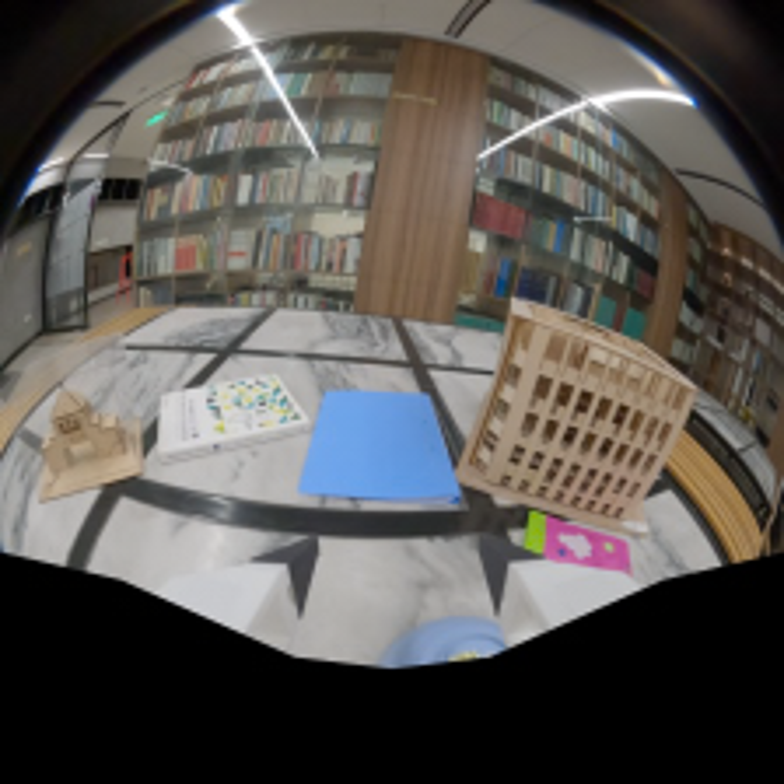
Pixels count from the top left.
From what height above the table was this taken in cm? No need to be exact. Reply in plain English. It's 32 cm up.
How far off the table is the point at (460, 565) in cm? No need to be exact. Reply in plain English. Its height is 0 cm.
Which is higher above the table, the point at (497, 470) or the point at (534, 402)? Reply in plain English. The point at (534, 402) is higher.
